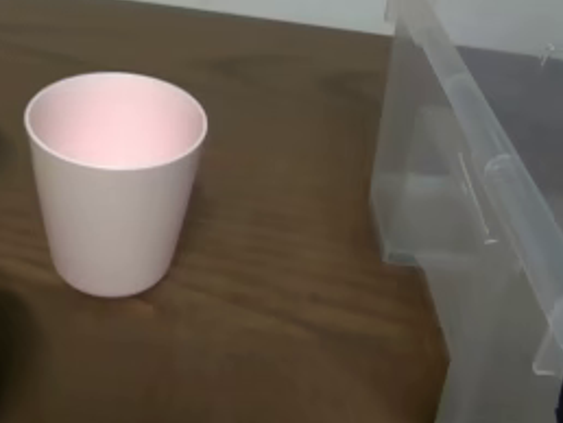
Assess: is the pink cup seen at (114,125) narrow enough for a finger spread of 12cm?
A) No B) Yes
B
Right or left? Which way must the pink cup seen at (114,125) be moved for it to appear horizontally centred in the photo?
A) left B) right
B
